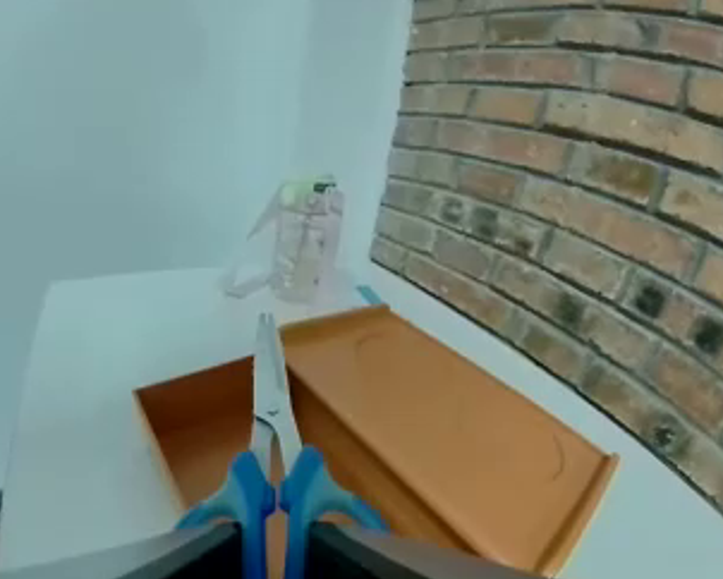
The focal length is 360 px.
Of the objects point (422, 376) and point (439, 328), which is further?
point (439, 328)

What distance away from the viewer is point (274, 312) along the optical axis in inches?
18.99

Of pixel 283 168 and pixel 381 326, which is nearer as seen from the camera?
pixel 381 326

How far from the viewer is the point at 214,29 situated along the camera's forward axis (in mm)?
476

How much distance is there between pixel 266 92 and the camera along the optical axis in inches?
21.93

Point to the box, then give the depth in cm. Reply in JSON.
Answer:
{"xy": [453, 427], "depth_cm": 23.7}

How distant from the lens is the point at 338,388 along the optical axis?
0.251 m

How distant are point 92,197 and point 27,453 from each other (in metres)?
0.419

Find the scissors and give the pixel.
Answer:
(266, 427)

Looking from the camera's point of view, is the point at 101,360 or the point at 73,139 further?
the point at 73,139

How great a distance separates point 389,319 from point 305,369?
0.122m

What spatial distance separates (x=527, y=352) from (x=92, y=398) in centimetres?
55.3

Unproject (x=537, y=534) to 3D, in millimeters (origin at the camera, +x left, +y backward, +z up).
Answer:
(-105, -169, -130)

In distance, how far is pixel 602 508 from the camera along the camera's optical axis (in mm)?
287

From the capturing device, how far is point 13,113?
34.5cm

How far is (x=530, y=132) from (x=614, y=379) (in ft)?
1.125

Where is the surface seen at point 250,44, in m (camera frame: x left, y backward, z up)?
(0.159, -0.515, 0.400)

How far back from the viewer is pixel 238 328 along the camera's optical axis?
1.383ft

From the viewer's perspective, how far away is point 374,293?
627 mm
